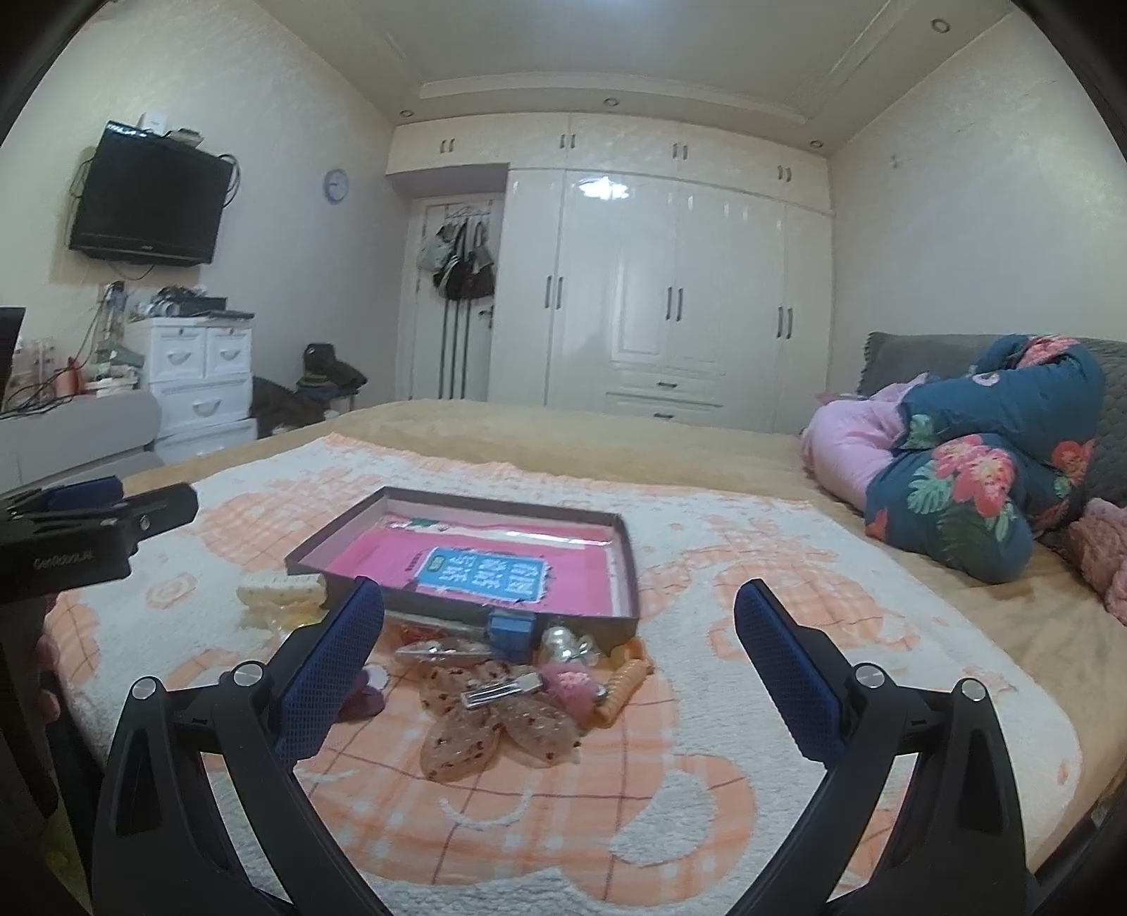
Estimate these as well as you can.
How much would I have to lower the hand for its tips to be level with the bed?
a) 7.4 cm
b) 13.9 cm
b) 13.9 cm
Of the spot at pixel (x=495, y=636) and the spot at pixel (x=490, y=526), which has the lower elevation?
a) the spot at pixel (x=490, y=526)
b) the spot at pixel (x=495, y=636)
a) the spot at pixel (x=490, y=526)
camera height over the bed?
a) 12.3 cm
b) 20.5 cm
b) 20.5 cm
